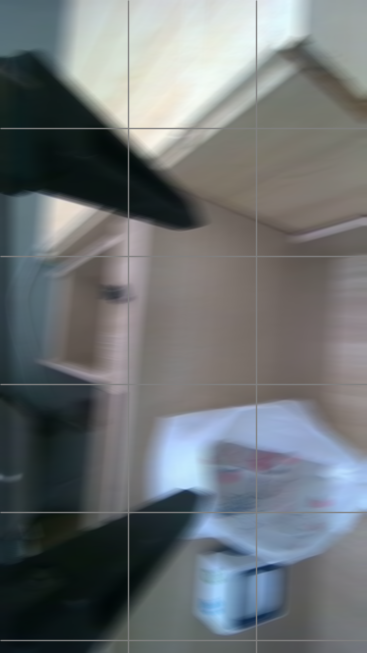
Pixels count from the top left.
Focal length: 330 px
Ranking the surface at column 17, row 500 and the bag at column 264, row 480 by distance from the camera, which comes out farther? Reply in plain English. Between the surface at column 17, row 500 and the bag at column 264, row 480, the one lying at greater depth is the surface at column 17, row 500.
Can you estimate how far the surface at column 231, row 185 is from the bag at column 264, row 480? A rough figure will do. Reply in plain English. Measured in 3D, the distance from the bag at column 264, row 480 to the surface at column 231, row 185 is 488 mm.
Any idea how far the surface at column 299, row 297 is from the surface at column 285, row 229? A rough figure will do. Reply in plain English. From the surface at column 299, row 297 to the surface at column 285, row 229 it is 133 mm.
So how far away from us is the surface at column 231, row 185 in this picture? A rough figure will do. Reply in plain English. The z-distance from the camera to the surface at column 231, row 185 is 488 mm.
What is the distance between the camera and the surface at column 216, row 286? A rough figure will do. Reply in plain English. The depth of the surface at column 216, row 286 is 543 mm.
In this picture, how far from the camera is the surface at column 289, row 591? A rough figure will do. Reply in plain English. Along the camera's viewing axis, the surface at column 289, row 591 is 649 mm out.
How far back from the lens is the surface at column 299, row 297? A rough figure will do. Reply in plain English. From where the picture was taken, the surface at column 299, row 297 is about 662 mm away.
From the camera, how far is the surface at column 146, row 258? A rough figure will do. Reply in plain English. The z-distance from the camera to the surface at column 146, row 258 is 473 mm.
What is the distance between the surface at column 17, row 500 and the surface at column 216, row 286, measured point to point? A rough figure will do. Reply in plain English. The distance of the surface at column 17, row 500 from the surface at column 216, row 286 is about 898 mm.
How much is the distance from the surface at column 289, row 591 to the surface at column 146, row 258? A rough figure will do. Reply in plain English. In the real scene, the surface at column 289, row 591 and the surface at column 146, row 258 are separated by 682 mm, point to point.
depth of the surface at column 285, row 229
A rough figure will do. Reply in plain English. The estimated depth of the surface at column 285, row 229 from the camera is 636 mm.
